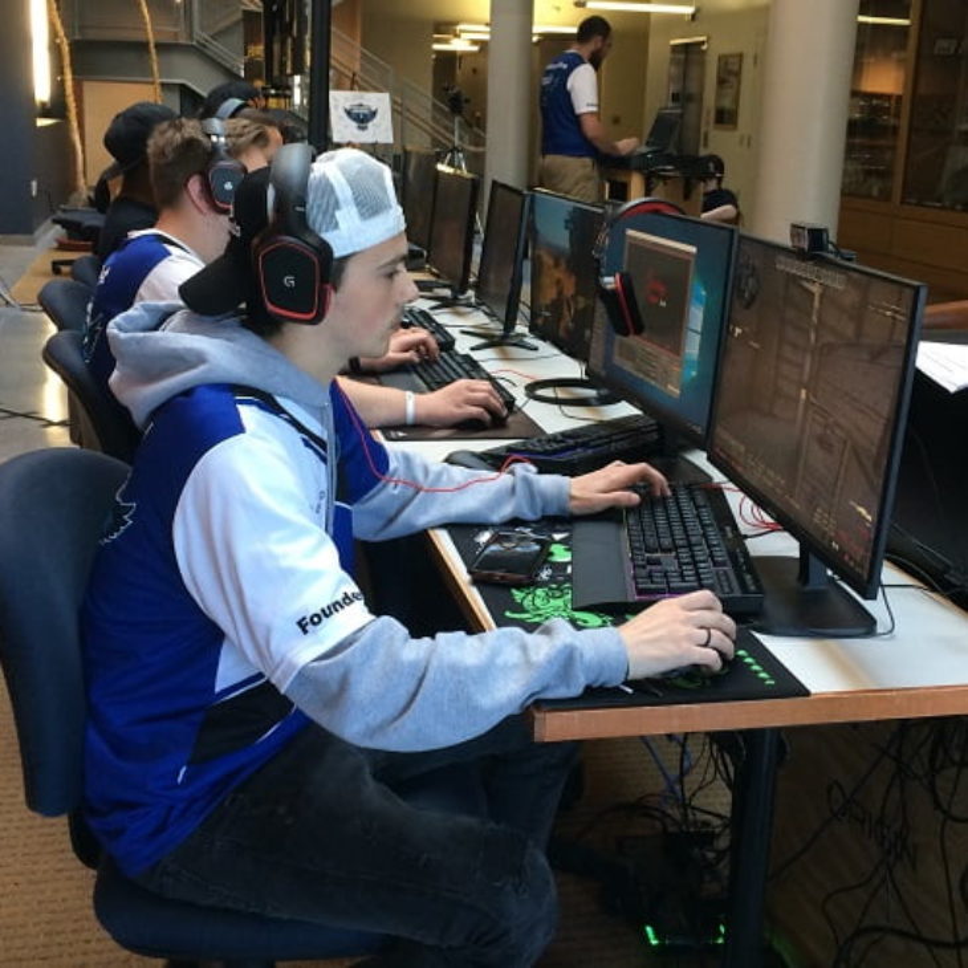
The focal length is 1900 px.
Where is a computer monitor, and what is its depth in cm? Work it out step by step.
Location: (816, 422)
Endpoints: (812, 263), (824, 633)
Size in pixels = sqrt((824 - 812)^2 + (633 - 263)^2) = 370 px
Real size: about 41.3 cm
Depth = focal length * real size / size in pixels = 1900 * 41.3 / 370 = 212.1 cm
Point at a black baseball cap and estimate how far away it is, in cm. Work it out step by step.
Location: (235, 256)
Endpoints: (207, 314), (268, 167)
Size in pixels = sqrt((268 - 207)^2 + (314 - 167)^2) = 159 px
Real size: about 17.4 cm
Depth = focal length * real size / size in pixels = 1900 * 17.4 / 159 = 207.9 cm
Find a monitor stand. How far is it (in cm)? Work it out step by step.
Location: (808, 601)
Endpoints: (756, 569), (873, 633)
Size in pixels = sqrt((873 - 756)^2 + (633 - 569)^2) = 133 px
Real size: about 15.2 cm
Depth = focal length * real size / size in pixels = 1900 * 15.2 / 133 = 217.1 cm
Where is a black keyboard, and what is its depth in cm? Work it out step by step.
Location: (585, 446)
Endpoints: (479, 456), (661, 435)
Size in pixels = sqrt((661 - 479)^2 + (456 - 435)^2) = 183 px
Real size: about 26.2 cm
Depth = focal length * real size / size in pixels = 1900 * 26.2 / 183 = 272.0 cm
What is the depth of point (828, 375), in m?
2.09
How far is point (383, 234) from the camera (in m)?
2.11
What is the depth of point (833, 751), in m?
2.58
